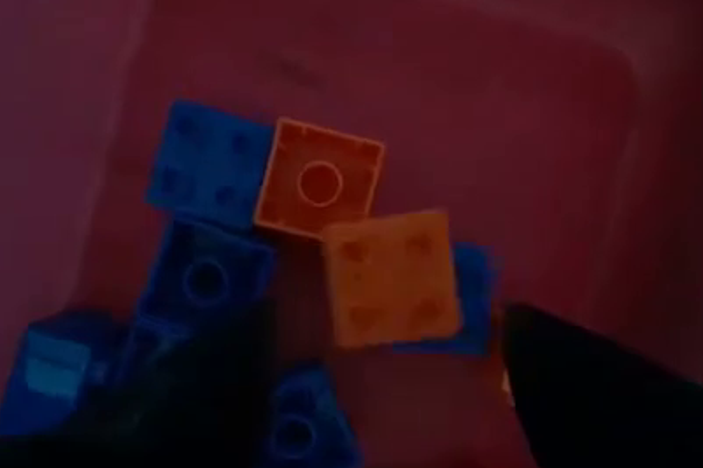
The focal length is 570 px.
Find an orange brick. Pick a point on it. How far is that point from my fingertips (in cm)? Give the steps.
Where the fingertips would meet: pixel (397, 320), depth ~ 10.9 cm
Orange brick: pixel (326, 162), depth ~ 16.9 cm
Forward = object depth - fingertip depth = 16.9 - 10.9 = 6.0 cm
Right of the fingertips ~ -1.5 cm
Down from the fingertips ~ -3.7 cm
Distance = sqrt(forward**2 + right**2 + down**2) = sqrt(6.0**2 + (-1.5)**2 + (-3.7)**2) = 7.2 cm
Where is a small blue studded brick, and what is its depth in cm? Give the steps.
Pixel: (214, 151)
Edges: (196, 218), (226, 114)
Size in the image = sqrt((226 - 196)**2 + (218 - 114)**2) = 108 px
Physical size ~ 3.2 cm
Depth = focal length * physical size / size in the image = 570 * 3.2 / 108 = 16.9 cm
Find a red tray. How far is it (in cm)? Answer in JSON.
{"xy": [575, 51], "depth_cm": 18.9}
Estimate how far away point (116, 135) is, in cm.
18.6
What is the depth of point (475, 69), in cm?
19.0
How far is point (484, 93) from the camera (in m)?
0.190
